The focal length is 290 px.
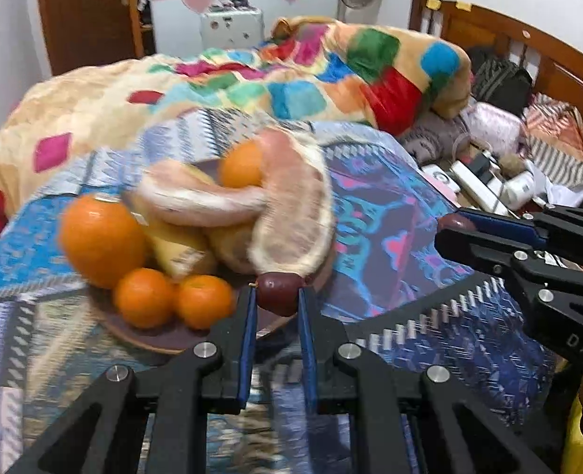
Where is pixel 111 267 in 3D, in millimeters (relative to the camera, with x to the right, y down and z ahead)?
(-106, 19, 148)

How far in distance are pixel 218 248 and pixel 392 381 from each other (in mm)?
136

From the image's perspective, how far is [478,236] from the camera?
0.119 metres

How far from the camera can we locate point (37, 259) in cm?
19.8

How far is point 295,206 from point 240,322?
0.103 metres

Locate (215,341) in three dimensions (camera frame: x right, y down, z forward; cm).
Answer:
(-2.4, 3.4, 8.7)

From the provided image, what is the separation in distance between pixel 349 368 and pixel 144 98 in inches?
24.68

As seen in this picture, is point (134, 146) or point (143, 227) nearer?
point (143, 227)

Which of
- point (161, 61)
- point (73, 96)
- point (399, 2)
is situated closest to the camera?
point (73, 96)

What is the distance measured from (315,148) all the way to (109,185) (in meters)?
0.348

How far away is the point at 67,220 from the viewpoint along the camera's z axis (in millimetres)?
138

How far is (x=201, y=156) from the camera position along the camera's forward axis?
38.9cm

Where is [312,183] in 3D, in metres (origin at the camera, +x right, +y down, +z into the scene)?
(0.014, -0.036, 0.194)

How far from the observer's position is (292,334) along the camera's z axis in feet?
0.563

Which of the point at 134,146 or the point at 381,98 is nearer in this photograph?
the point at 134,146

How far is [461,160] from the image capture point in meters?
0.684

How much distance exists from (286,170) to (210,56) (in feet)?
3.103

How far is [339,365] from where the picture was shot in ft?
0.254

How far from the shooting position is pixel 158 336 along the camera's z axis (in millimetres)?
151

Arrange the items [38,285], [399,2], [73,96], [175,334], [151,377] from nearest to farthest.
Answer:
[151,377]
[175,334]
[38,285]
[73,96]
[399,2]

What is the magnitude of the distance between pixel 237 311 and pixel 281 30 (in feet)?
3.755

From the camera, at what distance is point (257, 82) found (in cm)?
55.1

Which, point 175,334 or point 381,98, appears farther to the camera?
point 381,98
